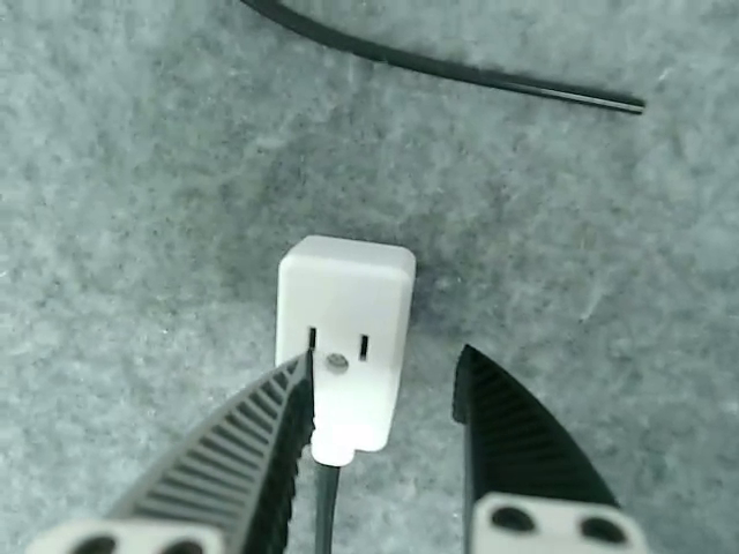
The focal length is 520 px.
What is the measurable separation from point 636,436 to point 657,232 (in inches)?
2.14

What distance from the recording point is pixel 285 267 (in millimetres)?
114

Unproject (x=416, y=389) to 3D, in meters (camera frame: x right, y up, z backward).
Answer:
(0.013, -0.030, -0.142)

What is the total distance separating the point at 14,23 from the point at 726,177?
175 mm

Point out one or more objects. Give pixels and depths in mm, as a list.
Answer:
- carpet (140, 173): 136 mm

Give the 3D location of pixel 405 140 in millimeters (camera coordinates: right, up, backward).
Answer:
(9, 33, -125)

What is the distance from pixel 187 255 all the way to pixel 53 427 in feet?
0.243

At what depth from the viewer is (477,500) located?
7.8 centimetres

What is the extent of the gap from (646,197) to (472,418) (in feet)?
0.222

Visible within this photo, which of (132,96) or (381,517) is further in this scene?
(381,517)

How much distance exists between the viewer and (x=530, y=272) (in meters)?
0.130

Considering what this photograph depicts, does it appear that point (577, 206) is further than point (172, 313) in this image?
No

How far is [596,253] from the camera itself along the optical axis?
12.6 cm

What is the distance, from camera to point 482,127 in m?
0.122

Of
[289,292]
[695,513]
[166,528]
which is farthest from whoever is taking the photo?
[695,513]

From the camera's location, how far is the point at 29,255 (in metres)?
0.146

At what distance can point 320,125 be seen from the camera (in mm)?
126

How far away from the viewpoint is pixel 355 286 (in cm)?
11.2
